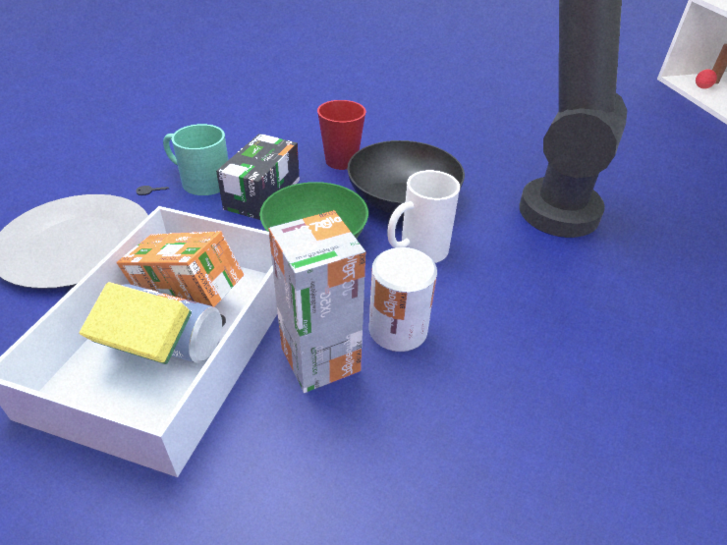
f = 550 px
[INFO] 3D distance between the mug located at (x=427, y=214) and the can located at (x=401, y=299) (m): 0.173
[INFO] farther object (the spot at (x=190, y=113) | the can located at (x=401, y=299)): spot at (x=190, y=113)
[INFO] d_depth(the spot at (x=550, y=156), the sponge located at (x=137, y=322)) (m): 0.200
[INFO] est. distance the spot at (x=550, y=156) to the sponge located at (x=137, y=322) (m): 0.588
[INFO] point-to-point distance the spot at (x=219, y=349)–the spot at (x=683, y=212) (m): 0.781
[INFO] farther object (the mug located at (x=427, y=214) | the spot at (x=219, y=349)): mug located at (x=427, y=214)
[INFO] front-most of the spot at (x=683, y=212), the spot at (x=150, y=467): spot at (x=150, y=467)
